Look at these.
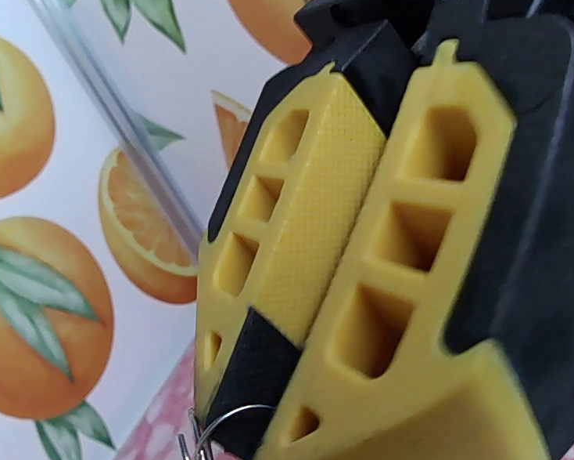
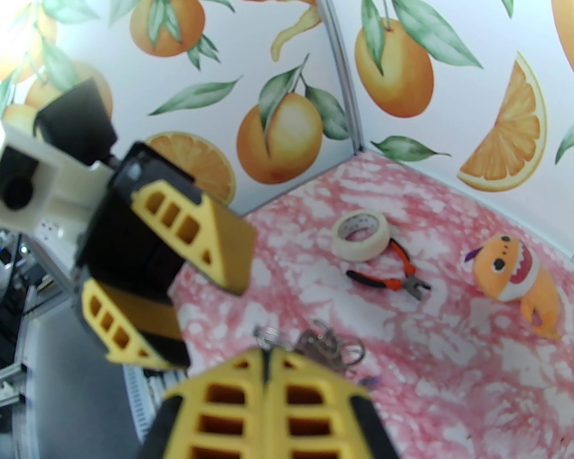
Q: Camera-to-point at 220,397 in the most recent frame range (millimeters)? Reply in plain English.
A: Roughly 67 millimetres.
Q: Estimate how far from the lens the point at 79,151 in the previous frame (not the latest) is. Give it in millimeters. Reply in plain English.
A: Approximately 728 millimetres.
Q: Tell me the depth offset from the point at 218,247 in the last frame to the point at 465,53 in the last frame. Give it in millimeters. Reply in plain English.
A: The point at 465,53 in the last frame is 328 millimetres farther back.
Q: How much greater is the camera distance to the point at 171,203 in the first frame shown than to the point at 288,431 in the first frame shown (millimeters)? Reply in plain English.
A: Estimated 785 millimetres.
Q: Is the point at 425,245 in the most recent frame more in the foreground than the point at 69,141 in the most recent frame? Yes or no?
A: no
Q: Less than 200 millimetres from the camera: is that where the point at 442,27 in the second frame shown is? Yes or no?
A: no
